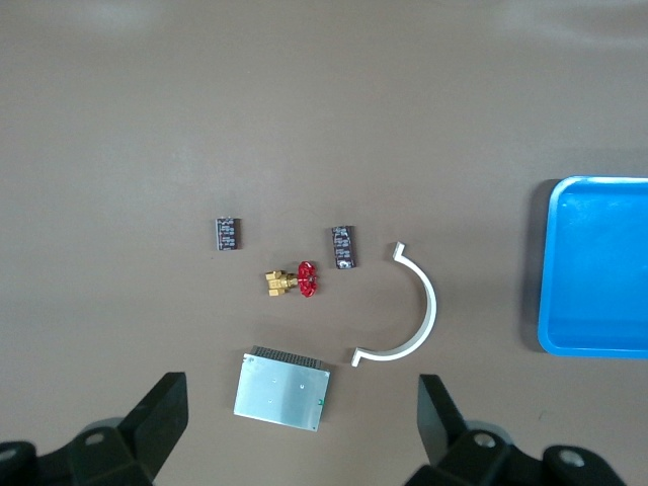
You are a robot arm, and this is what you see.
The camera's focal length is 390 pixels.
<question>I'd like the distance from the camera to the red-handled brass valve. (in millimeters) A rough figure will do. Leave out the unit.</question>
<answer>577</answer>
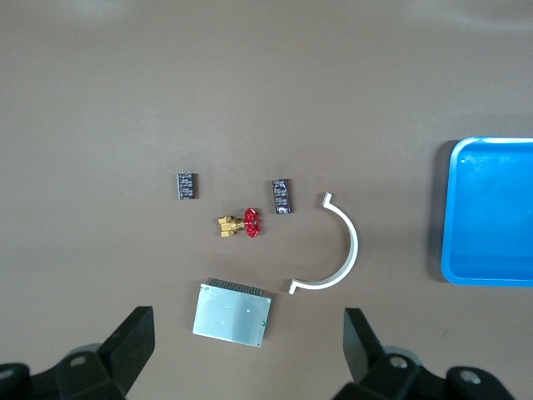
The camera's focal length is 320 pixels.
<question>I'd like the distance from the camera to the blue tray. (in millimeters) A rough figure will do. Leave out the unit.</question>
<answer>596</answer>
